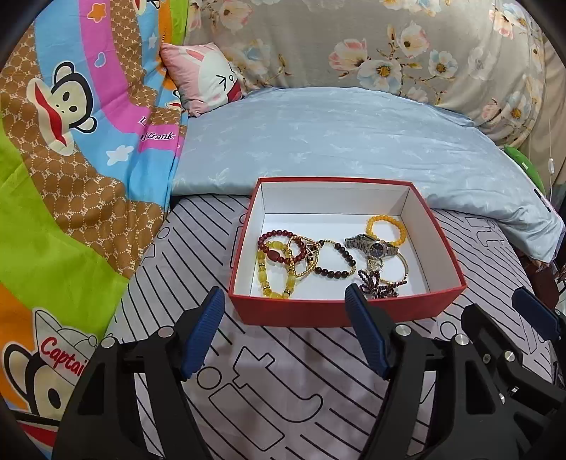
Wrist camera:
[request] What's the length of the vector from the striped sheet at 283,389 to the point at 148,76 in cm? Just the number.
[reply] 82.3
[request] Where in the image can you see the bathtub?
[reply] Bathtub not found
